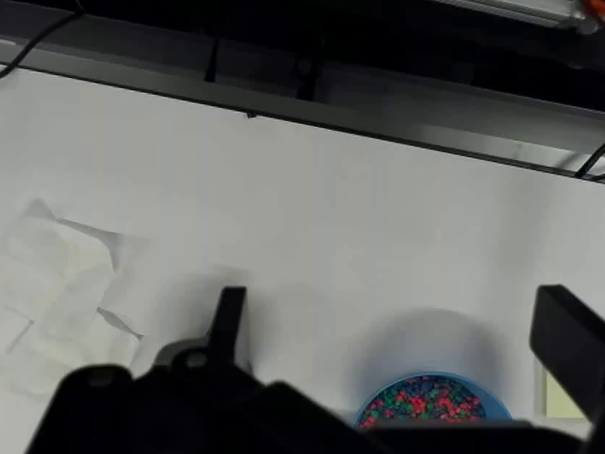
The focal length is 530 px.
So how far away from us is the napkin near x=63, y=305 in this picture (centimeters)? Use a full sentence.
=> Seen from the camera, the napkin near x=63, y=305 lies at a depth of 60.6 centimetres.
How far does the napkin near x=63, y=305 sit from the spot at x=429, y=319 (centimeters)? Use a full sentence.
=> The estimated distance from the napkin near x=63, y=305 to the spot at x=429, y=319 is 41.5 centimetres.
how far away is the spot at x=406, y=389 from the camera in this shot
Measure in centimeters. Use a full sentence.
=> The estimated depth of the spot at x=406, y=389 from the camera is 56.6 centimetres.
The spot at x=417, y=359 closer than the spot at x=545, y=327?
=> no
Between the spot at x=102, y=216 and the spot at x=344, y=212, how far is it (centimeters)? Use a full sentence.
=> A string stretched from the spot at x=344, y=212 to the spot at x=102, y=216 would measure 26.8 centimetres.
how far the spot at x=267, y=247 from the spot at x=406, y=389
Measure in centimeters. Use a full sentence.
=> The segment joining the spot at x=267, y=247 and the spot at x=406, y=389 has a length of 21.3 centimetres.
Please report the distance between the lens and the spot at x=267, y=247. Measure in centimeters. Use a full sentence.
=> The depth of the spot at x=267, y=247 is 58.8 centimetres.
